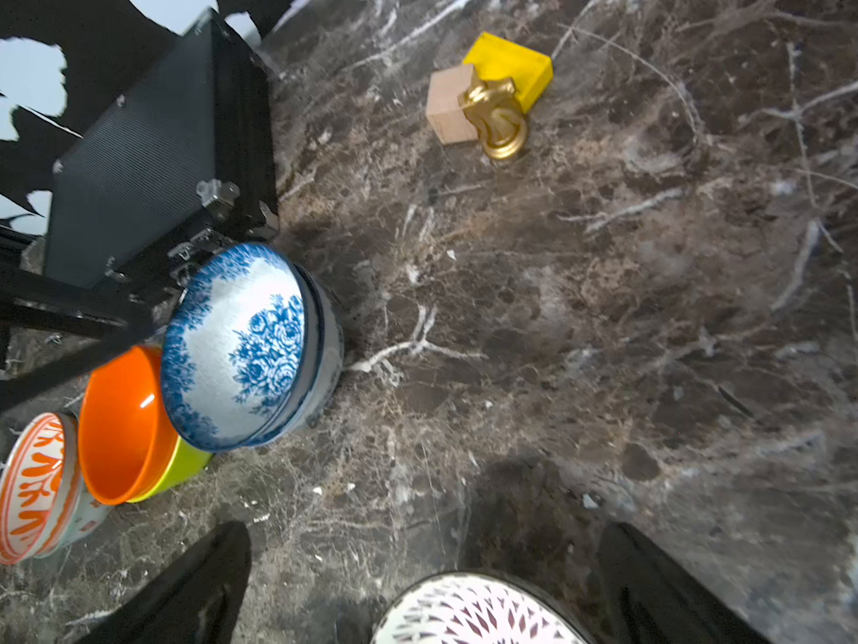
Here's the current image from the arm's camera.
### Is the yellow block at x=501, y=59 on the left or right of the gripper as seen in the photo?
Right.

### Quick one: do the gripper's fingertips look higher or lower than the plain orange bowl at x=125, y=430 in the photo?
Lower.

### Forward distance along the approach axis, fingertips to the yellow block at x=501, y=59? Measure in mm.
227 millimeters.

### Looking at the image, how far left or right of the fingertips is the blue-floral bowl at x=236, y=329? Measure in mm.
Left 133 millimeters.

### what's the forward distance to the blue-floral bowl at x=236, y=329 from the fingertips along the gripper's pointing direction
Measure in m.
0.168 meters.

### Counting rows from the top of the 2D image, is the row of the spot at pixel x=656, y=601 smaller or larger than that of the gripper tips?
Larger.

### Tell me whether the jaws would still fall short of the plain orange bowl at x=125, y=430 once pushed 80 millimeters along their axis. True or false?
True.

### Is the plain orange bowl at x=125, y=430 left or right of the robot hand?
Left.

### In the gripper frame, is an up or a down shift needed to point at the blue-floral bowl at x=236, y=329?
Down.

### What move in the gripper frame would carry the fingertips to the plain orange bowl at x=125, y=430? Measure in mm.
Left 245 millimeters, down 114 millimeters, forward 169 millimeters.

